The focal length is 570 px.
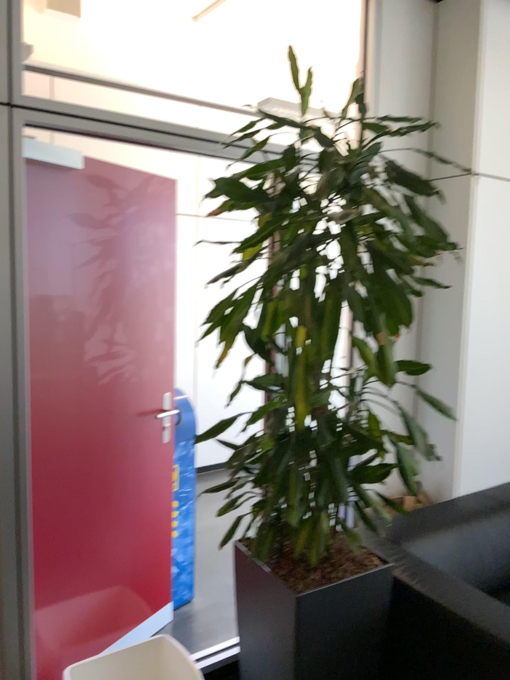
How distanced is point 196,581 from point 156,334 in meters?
1.49

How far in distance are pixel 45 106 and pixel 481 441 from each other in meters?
2.42

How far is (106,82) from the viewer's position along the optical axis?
3.99 meters

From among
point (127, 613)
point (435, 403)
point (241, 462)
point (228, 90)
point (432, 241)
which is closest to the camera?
point (432, 241)

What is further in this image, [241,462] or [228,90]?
[228,90]

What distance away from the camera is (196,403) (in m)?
4.66

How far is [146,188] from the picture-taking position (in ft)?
7.99

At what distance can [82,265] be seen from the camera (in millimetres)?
2162

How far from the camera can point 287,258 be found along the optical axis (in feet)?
5.49

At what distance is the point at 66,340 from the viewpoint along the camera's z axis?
212 cm

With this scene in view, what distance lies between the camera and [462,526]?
2.42 m

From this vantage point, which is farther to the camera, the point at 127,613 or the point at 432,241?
the point at 127,613

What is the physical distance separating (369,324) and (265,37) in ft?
11.9

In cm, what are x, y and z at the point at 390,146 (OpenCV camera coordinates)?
(62, -85, 258)

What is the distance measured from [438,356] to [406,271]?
49.7 inches

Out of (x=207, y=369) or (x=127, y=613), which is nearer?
(x=127, y=613)

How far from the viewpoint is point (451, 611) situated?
5.78ft

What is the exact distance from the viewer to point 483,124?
2621 mm

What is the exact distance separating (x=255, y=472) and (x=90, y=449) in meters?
0.89

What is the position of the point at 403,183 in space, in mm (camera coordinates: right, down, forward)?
(395, -394, 1498)

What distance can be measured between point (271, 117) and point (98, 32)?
287cm

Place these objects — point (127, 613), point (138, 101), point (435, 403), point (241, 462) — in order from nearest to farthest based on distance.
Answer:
1. point (241, 462)
2. point (127, 613)
3. point (435, 403)
4. point (138, 101)

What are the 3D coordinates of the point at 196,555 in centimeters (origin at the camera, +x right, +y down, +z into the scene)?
(-35, 134, 342)
